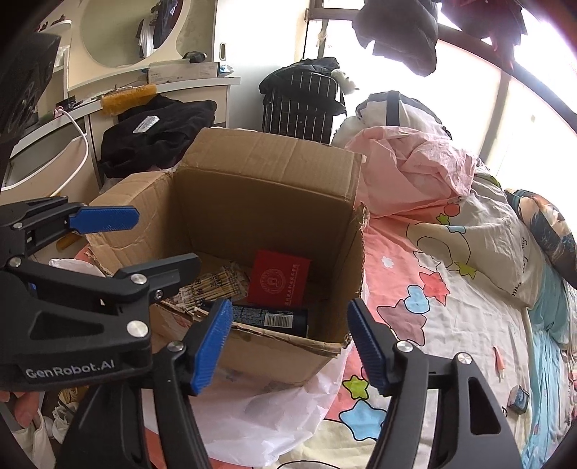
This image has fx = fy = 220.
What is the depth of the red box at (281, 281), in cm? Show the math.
Actual size: about 6.8 cm
Edge pixels: (251, 275), (304, 286)
Apparent size = sqrt((304 - 251)^2 + (286 - 275)^2) = 54 px
Depth = focal length * actual size / apparent size = 220 * 6.8 / 54 = 27.7 cm
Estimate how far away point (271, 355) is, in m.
0.15
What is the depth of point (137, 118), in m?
0.33
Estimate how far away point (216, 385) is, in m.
0.21
